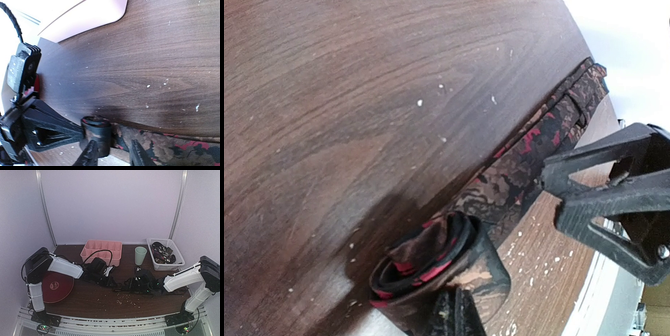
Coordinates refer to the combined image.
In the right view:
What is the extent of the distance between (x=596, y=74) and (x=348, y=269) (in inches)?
18.15

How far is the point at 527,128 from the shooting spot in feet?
0.64

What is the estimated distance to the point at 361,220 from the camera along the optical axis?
0.11m

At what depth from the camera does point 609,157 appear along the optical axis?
0.11m

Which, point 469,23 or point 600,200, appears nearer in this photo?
point 600,200

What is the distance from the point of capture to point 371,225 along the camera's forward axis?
0.11 meters

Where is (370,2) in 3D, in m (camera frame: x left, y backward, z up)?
(0.048, -0.124, 0.103)

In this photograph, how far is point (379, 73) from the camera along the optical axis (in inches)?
4.85

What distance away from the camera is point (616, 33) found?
14.97 inches

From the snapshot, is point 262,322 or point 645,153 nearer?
point 262,322

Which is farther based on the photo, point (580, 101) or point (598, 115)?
point (598, 115)

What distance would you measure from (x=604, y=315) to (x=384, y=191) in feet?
1.35

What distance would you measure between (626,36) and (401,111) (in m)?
0.53

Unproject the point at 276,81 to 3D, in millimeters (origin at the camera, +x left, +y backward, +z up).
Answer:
(79, -90, 40)

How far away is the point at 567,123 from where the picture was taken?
0.765 ft

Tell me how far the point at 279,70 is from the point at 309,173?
0.170 feet

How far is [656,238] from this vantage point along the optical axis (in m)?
0.09
